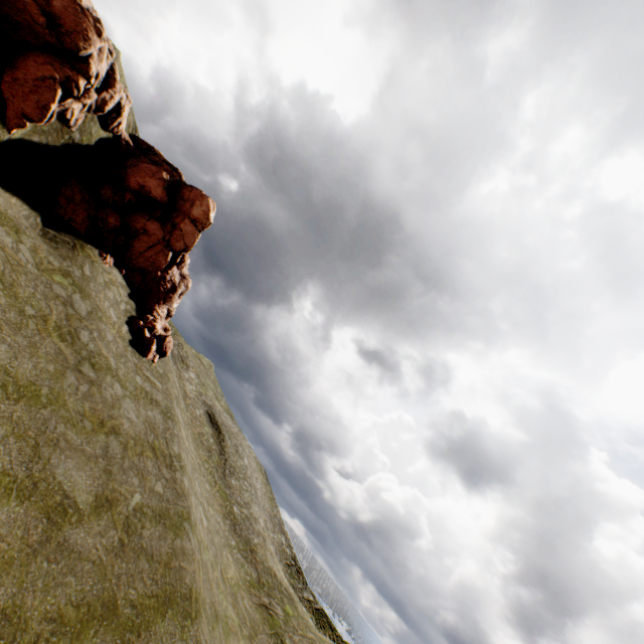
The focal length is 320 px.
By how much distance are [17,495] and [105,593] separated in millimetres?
4144

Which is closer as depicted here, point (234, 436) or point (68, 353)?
point (68, 353)

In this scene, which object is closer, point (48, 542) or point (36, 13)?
point (48, 542)

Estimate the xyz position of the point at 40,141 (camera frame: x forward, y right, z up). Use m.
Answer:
(15.51, -13.55, 8.70)

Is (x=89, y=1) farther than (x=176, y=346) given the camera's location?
No

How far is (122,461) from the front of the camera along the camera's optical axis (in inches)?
537

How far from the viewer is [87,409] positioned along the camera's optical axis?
1310 centimetres

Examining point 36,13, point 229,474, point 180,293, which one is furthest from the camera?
point 229,474

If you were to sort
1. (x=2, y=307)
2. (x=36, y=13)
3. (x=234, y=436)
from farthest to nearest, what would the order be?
(x=234, y=436)
(x=36, y=13)
(x=2, y=307)

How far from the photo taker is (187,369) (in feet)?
152

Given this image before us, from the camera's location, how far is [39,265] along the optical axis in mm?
13922

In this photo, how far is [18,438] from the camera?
9820 mm

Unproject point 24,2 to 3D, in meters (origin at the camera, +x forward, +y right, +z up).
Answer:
(12.98, -11.98, 12.88)

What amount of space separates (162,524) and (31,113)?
1880cm

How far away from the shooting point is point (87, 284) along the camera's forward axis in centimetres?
1677

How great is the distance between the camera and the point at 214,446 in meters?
37.5

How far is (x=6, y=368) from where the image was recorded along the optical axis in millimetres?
10375

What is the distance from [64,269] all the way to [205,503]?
62.4 ft

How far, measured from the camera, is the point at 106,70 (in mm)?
17484

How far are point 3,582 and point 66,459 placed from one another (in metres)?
3.82

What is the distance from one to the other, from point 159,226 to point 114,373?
10.8m

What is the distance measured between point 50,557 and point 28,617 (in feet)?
4.50

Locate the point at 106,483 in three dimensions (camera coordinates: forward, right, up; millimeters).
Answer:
(12266, -8222, -6152)
